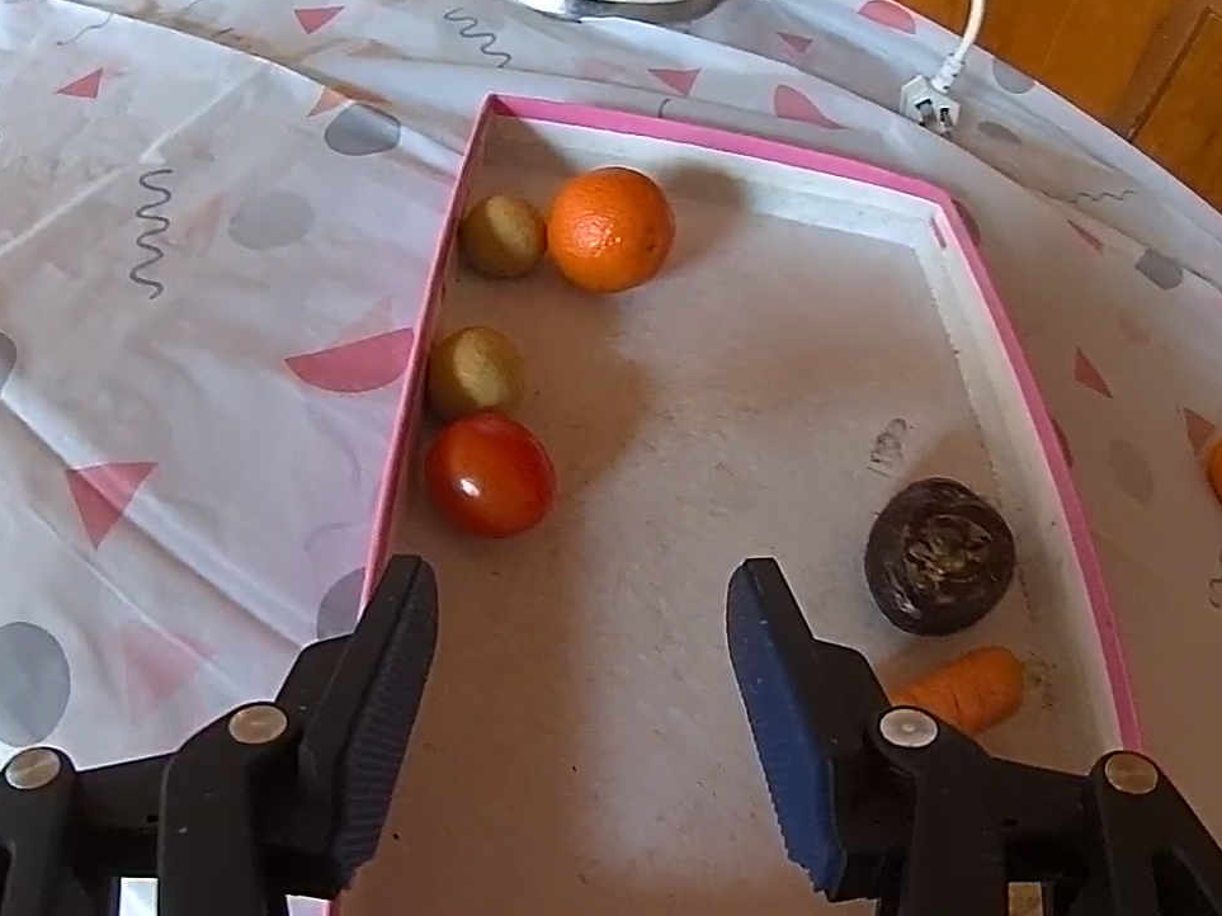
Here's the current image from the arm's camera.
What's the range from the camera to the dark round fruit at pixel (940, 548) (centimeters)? approximately 17.8 cm
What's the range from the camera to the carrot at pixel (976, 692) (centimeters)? approximately 15.8 cm
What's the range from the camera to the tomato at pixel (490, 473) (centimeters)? approximately 17.1 cm
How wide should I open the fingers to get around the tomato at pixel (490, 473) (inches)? approximately 1.1 in
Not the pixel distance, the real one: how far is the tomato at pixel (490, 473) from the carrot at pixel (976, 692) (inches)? approximately 5.0 in
